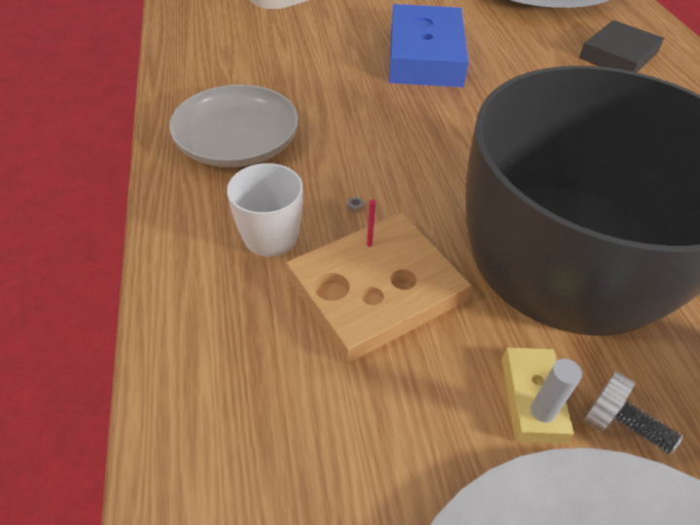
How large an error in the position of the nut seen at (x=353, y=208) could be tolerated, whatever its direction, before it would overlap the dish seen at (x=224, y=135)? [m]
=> 0.09m
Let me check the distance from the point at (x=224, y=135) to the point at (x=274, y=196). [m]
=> 0.12m
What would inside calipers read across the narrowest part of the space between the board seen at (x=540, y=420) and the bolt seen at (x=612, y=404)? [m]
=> 0.01m
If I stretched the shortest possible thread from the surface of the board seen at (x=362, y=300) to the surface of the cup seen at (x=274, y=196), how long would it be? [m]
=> 0.02m
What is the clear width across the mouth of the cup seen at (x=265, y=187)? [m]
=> 0.05m
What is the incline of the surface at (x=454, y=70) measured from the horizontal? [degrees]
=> 90 deg
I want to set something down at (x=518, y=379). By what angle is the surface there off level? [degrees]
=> 1 deg
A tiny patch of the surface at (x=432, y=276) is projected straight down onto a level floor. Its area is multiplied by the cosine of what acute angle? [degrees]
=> 0 deg
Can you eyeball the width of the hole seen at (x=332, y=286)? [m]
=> 0.03m
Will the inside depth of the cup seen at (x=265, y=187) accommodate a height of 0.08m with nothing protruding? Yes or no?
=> no
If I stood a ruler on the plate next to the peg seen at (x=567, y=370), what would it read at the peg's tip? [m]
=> 0.05m
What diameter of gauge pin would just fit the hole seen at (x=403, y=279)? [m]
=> 0.02m
